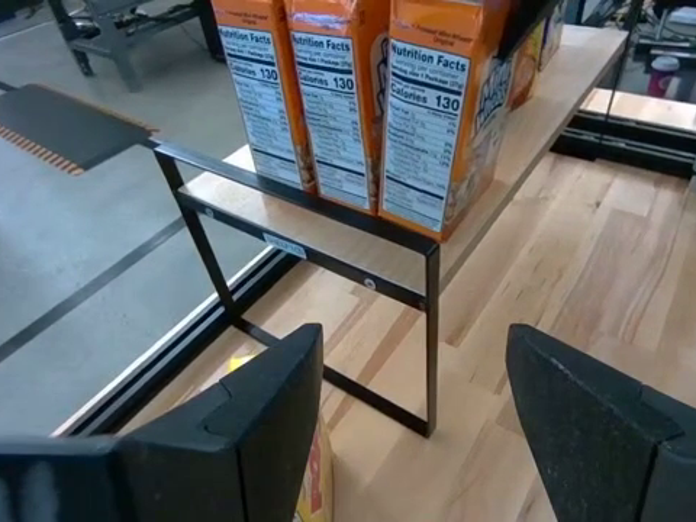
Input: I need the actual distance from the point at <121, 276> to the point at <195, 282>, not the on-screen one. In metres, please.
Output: I'd say 0.307 metres.
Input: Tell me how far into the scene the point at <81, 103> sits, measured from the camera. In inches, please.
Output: About 121.4 inches from the camera.
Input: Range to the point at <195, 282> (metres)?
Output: About 1.738 metres.
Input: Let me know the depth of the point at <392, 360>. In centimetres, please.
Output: 38.0 centimetres, roughly.
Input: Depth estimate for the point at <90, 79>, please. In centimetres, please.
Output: Roughly 338.4 centimetres.
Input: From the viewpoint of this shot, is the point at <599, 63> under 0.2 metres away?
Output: no
